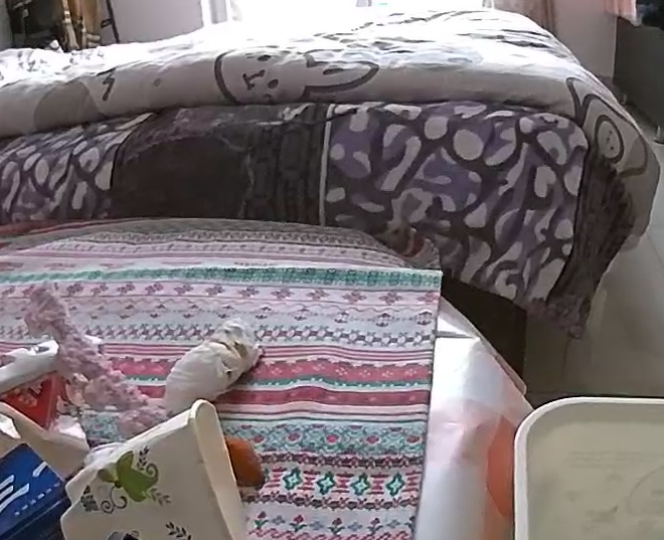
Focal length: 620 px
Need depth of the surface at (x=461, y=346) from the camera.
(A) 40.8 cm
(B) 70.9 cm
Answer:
(A) 40.8 cm
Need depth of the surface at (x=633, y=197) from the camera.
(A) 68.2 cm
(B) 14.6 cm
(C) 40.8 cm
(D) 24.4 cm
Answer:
(A) 68.2 cm
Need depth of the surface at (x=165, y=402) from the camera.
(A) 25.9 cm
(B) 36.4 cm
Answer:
(B) 36.4 cm
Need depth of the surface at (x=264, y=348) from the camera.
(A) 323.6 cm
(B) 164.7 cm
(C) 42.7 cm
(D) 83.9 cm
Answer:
(C) 42.7 cm
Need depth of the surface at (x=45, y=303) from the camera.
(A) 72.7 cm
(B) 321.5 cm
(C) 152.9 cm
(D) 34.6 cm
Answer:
(D) 34.6 cm
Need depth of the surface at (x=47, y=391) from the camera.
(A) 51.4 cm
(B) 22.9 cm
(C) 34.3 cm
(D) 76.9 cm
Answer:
(C) 34.3 cm
